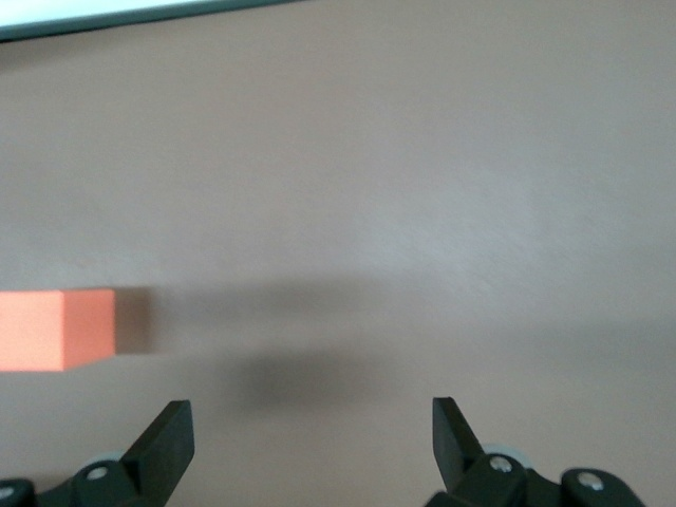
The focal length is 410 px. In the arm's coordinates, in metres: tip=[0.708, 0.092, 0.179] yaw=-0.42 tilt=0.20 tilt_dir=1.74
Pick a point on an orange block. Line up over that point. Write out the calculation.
Orange block: at (53, 330)
Going straight down, the gripper lands at: (350, 336)
Error right in the image ~ -0.219 m
Error up in the image ~ 0.013 m
Image right, in the arm's axes = (cos(yaw), sin(yaw)) = (cos(-0.42), sin(-0.42)) = (0.913, -0.408)
Image up, in the arm's axes = (-sin(yaw), cos(yaw)) = (0.408, 0.913)
Move = error right * image right + error up * image up = -0.219 * (0.913, -0.408) + 0.013 * (0.408, 0.913) = (-0.195, 0.101) m
New position = tip + move = (0.708, 0.092) + (-0.195, 0.101) = (0.513, 0.193) m
Length of the move = sqrt((-0.195)**2 + 0.101**2) = 0.220 m
Lined up before the move (within 0.02 m)? 0.220 >= 0.02, so no
